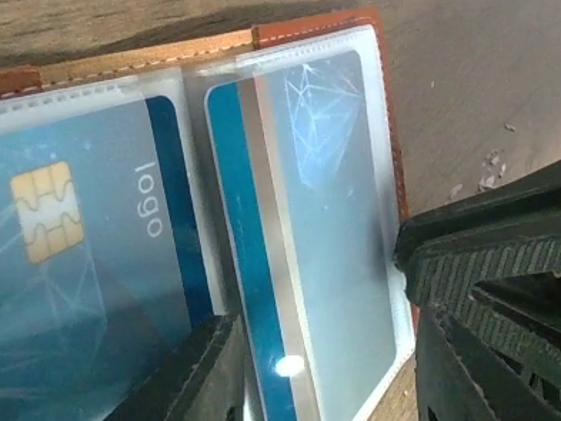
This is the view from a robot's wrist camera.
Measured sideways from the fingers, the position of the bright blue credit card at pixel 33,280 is 3.7 cm left.
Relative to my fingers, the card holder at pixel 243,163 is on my left.
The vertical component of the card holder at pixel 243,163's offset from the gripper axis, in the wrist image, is 2.6 cm up.
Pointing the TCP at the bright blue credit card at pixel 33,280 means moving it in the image up.
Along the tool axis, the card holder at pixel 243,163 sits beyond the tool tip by 1.7 cm.
